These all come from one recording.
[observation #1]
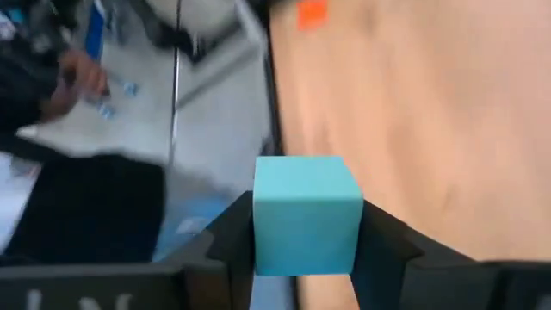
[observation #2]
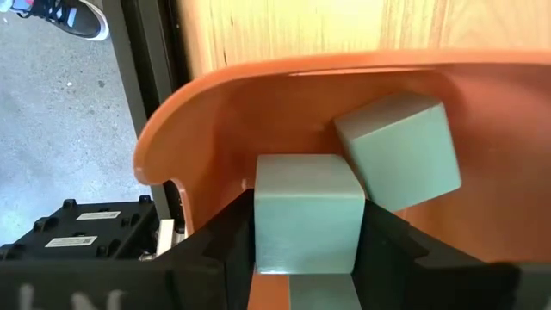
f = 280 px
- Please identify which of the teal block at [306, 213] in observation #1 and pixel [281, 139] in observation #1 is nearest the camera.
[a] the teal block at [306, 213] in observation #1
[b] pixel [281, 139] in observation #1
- [a] the teal block at [306, 213] in observation #1
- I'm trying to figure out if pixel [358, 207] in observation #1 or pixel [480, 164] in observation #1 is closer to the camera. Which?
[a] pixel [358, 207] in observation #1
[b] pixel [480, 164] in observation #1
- [a] pixel [358, 207] in observation #1
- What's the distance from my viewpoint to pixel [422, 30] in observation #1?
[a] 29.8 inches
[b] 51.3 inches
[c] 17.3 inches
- [c] 17.3 inches
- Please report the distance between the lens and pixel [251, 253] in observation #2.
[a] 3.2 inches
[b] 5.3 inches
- [a] 3.2 inches
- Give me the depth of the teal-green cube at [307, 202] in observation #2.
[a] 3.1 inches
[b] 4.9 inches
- [a] 3.1 inches
